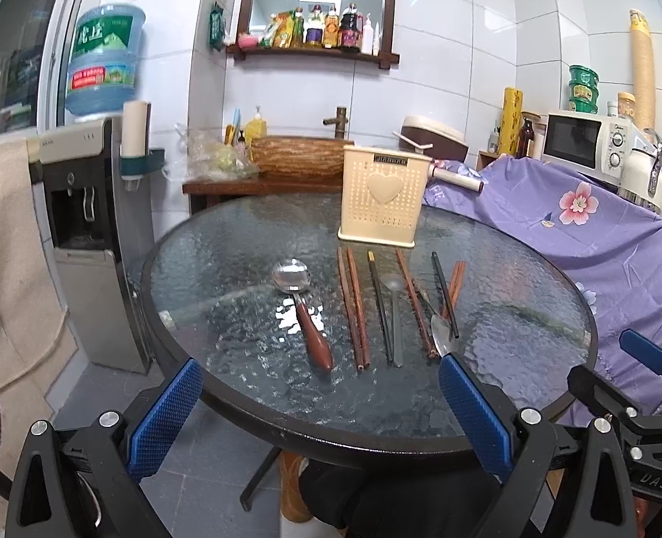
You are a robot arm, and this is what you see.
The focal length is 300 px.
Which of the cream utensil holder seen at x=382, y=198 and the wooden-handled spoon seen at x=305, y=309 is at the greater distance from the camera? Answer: The cream utensil holder.
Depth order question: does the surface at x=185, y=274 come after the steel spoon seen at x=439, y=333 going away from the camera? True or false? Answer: True.
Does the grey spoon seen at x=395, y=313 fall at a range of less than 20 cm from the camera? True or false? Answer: False.
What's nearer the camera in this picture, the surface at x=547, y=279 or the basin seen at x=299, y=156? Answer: The surface at x=547, y=279.
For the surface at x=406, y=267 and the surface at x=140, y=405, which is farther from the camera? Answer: The surface at x=406, y=267.
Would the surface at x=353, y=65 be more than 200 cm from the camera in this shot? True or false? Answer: False.
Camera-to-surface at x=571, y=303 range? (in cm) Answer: 36.4 cm.
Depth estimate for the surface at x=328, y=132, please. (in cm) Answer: 125.2 cm.
